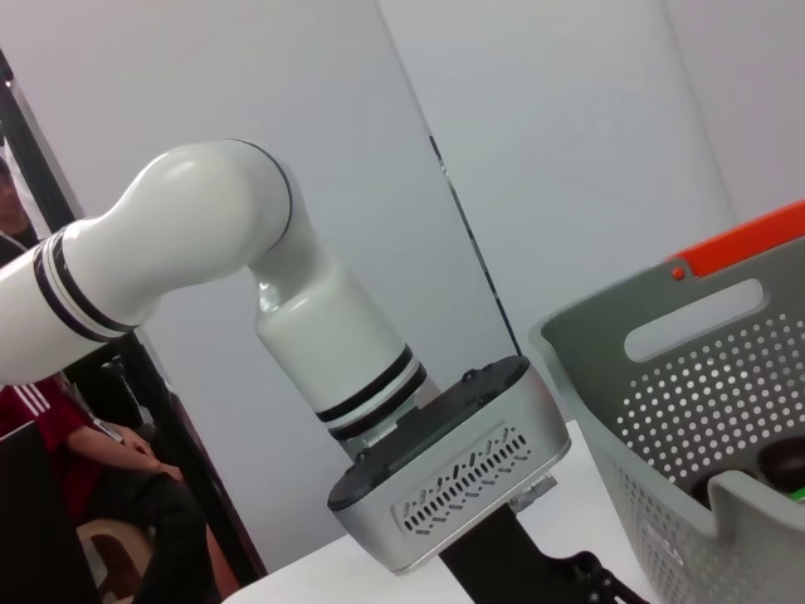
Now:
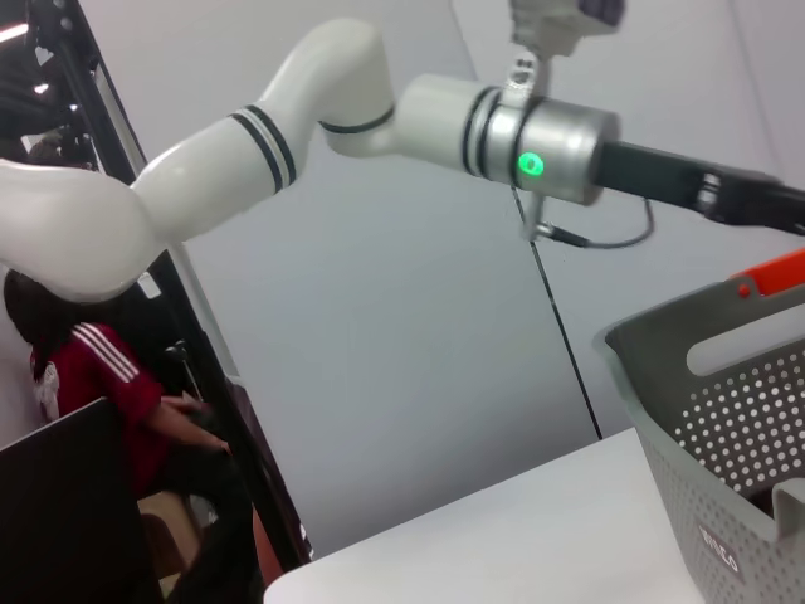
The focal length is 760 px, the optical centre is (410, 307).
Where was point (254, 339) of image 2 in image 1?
[188, 350]
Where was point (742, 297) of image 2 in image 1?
[677, 280]
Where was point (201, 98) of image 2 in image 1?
[116, 101]
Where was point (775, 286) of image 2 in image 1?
[708, 267]
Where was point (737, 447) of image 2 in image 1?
[681, 432]
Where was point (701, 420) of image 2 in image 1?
[642, 408]
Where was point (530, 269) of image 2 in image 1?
[469, 262]
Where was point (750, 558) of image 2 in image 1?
[693, 552]
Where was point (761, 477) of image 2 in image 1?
[706, 461]
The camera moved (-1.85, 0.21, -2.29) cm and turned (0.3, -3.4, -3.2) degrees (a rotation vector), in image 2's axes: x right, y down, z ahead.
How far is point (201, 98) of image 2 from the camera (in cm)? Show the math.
In image 1: (116, 101)
Lens distortion: small
Corrected for the turn = (116, 101) rotated by (-0.3, 3.4, 3.2) degrees = (179, 95)
Shift in x = 179 - 201 = -22 px
Pixels from centre = 179 - 410 = -231 px
Depth = (focal length * move right - pixels from centre * move ahead) / shift = (760 * (-1.85) - (-231) * (-2.29)) / (-22) = (-1406 - 528.99) / (-22) = -1934.99 / (-22) = 88.0 cm
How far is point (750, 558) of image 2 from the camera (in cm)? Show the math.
In image 1: (693, 552)
Lens distortion: small
Corrected for the turn = (693, 552) rotated by (-0.3, 3.4, 3.2) degrees = (731, 579)
Shift in y = 579 - 558 = 21 px
Pixels from centre = 579 - 307 = 272 px
Depth = (focal length * move down - pixels from centre * move ahead) / shift = (760 * 0.21 - 272 * (-2.29)) / 21 = (159.6 - (-622.88)) / 21 = 782.48 / 21 = 37.3 cm
